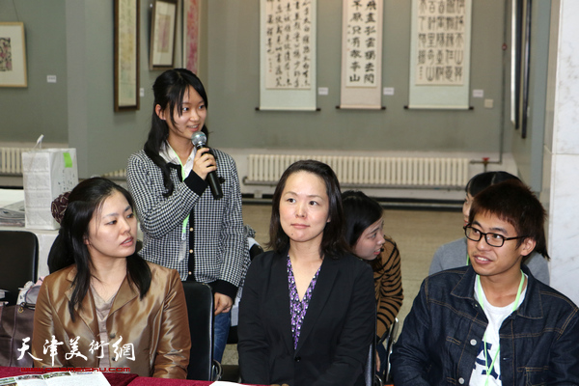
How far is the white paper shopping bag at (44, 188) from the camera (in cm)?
307.2
